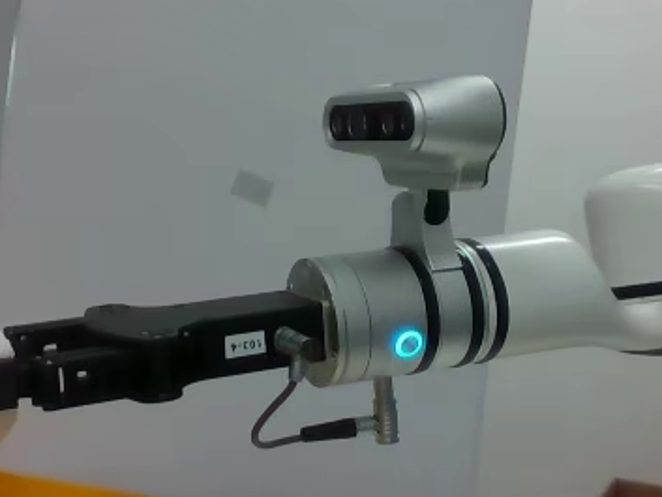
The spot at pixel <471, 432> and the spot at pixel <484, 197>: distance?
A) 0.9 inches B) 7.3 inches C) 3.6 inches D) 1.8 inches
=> B
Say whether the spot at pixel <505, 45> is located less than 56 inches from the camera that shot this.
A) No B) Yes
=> B
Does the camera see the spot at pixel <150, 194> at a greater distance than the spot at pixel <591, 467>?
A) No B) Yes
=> A
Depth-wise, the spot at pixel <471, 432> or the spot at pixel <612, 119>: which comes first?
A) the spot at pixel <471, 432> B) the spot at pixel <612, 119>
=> A
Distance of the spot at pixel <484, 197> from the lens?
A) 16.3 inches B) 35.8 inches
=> B
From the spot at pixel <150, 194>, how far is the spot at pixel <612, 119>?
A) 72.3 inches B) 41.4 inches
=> A
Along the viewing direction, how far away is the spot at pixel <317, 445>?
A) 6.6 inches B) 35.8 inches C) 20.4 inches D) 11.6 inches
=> B
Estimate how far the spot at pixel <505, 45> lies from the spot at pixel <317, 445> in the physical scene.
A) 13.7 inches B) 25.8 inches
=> A
